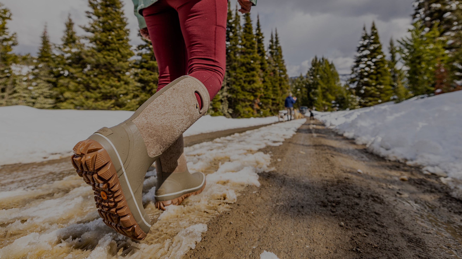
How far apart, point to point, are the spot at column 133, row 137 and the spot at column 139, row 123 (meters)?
About 0.035m
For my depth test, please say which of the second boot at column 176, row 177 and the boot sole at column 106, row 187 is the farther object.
The second boot
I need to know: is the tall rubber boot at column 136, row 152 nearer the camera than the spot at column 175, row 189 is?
Yes
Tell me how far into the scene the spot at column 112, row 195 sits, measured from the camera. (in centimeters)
About 47.3cm
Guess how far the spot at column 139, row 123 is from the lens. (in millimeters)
About 515mm
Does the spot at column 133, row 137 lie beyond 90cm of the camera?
No
